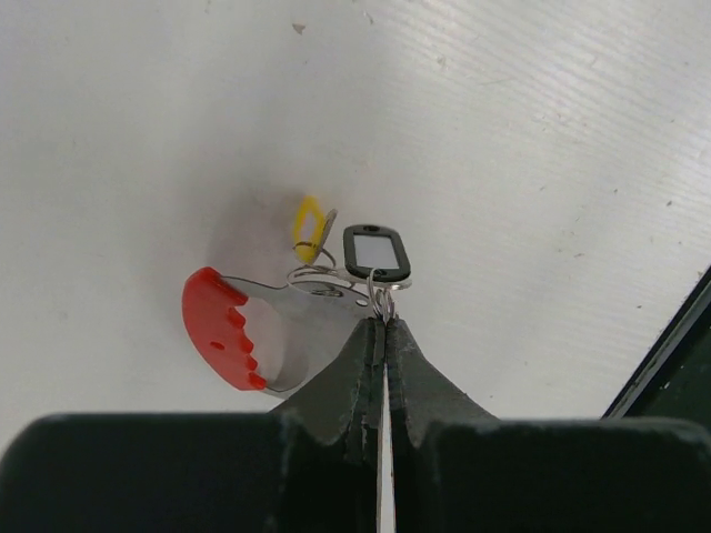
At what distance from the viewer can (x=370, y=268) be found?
0.146 meters

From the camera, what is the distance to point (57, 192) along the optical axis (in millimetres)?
231

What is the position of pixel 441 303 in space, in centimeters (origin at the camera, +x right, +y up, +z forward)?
(4.5, -1.9, 25.0)

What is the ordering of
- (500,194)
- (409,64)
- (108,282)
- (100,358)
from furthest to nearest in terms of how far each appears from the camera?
(100,358) > (108,282) > (500,194) > (409,64)

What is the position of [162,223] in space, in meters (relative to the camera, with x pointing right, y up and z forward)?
(-0.091, 0.020, 0.236)

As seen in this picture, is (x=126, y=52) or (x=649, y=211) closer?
(x=126, y=52)

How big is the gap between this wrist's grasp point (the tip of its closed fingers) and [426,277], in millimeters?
99

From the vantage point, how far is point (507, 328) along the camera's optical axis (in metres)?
0.255

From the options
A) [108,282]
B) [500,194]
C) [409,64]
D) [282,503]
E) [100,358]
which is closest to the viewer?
[282,503]

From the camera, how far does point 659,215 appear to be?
225 millimetres

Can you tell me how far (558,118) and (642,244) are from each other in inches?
3.19

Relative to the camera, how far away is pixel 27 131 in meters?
0.219

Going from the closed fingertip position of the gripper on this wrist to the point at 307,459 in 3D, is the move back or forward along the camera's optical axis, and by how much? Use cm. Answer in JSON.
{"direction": "back", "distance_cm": 10.9}

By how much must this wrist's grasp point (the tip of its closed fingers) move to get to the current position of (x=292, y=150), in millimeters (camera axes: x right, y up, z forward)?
(-37, 71, 70)

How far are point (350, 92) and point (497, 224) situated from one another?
9.2cm

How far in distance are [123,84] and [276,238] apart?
3.56 inches

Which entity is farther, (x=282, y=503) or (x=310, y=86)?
(x=310, y=86)

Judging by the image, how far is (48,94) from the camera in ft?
0.698

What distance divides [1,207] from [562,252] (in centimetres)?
26.9

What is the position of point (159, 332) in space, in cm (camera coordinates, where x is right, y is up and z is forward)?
(-10.3, -3.5, 26.3)

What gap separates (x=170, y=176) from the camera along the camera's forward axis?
0.741ft

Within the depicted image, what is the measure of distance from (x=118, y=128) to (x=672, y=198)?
0.844 ft

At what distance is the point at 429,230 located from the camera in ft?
0.763

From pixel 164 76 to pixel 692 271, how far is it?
269mm

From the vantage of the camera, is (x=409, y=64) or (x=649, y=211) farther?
(x=649, y=211)

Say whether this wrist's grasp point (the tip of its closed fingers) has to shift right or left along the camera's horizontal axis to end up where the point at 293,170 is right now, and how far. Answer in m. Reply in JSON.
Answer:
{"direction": "left", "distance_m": 0.037}

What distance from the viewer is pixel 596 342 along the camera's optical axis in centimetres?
25.7
